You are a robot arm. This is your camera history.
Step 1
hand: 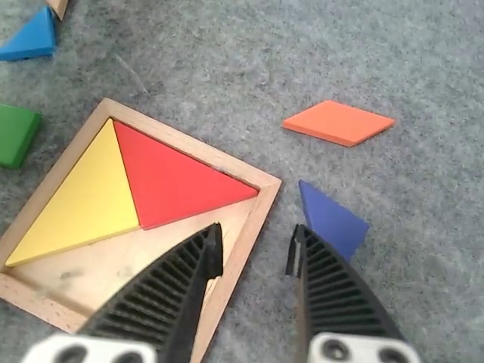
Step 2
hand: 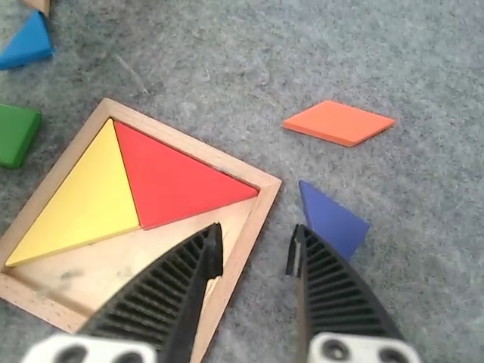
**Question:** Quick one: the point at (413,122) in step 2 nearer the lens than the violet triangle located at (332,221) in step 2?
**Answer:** no

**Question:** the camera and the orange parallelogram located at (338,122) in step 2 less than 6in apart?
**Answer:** no

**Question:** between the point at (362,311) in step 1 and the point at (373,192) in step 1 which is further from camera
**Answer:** the point at (373,192) in step 1

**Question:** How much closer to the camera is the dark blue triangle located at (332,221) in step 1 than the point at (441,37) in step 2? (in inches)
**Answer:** 2.5in

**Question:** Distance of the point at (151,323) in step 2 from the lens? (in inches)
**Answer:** 3.3in

